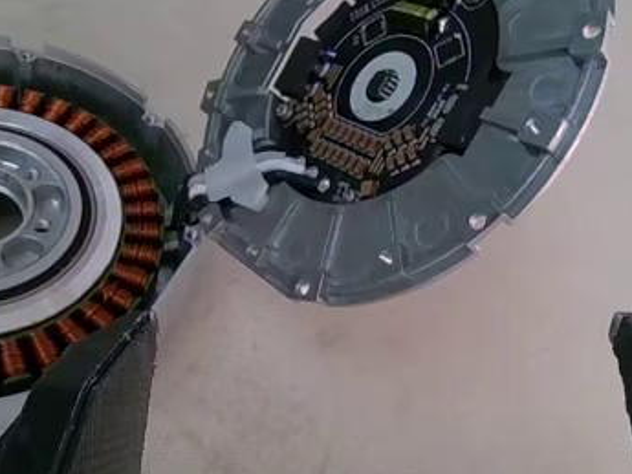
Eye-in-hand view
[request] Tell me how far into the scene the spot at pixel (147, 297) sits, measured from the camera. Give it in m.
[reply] Roughly 0.152 m.
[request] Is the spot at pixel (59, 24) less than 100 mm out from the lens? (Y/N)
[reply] N.
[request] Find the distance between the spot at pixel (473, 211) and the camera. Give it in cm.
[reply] Roughly 11.2 cm.
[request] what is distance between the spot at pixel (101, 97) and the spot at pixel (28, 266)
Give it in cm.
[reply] Roughly 5.0 cm.
